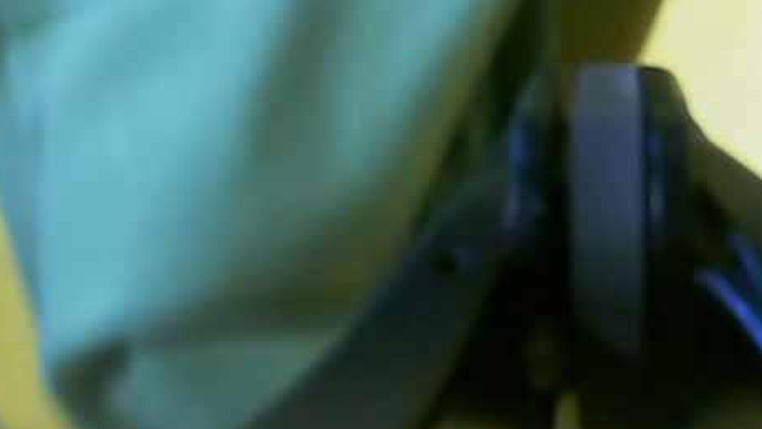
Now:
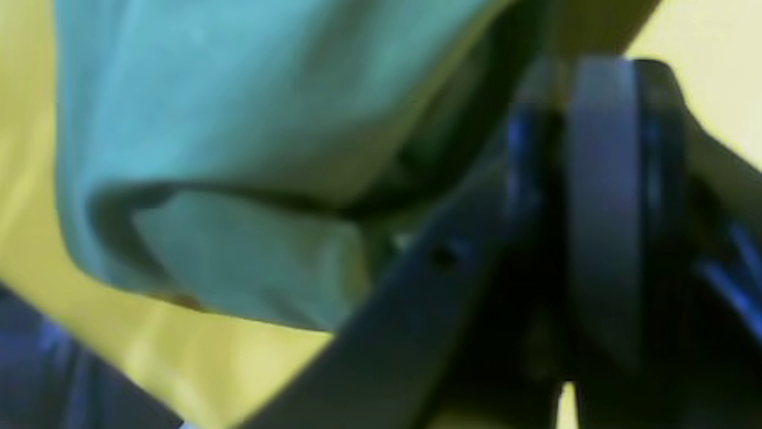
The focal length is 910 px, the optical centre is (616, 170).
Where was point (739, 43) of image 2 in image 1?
hidden
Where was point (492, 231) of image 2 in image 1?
on the gripper
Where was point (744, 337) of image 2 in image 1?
on the gripper
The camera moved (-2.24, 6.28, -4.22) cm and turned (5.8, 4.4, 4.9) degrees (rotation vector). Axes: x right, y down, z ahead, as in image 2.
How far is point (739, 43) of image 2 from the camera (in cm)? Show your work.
Match in image 1: hidden, so can't triangulate
Estimated depth ≈ 21.2 cm
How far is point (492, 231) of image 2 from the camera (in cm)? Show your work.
Match in image 1: it moves with the camera, so can't triangulate
Estimated depth ≈ 9.1 cm
